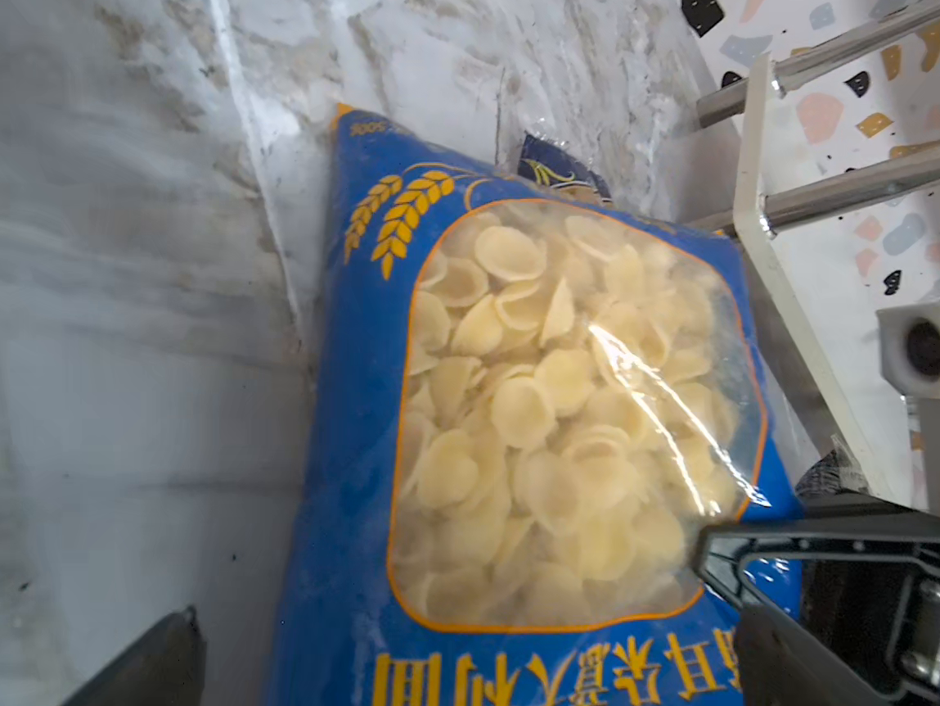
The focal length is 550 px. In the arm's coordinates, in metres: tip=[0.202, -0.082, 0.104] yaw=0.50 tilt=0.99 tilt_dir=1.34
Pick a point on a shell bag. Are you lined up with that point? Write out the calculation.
Shell bag: at (543, 421)
Where the gripper would land, going straight down: (222, 575)
Offset right in the image ≈ 0.060 m
Offset up in the image ≈ 0.040 m
Image right, in the arm's axes = (cos(yaw), sin(yaw)) = (cos(0.50), sin(0.50)) = (0.878, 0.479)
Image up, in the arm's axes = (-sin(yaw), cos(yaw)) = (-0.479, 0.878)
Move = offset right * image right + offset up * image up = 0.060 * (0.878, 0.479) + 0.040 * (-0.479, 0.878) = (0.034, 0.064) m
Goal = tip + move = (0.202, -0.082) + (0.034, 0.064) = (0.236, -0.018) m
Length of the move = sqrt(0.034^2 + 0.064^2) = 0.072 m
Lined up (within 0.02 m)? 0.072 >= 0.02, so no
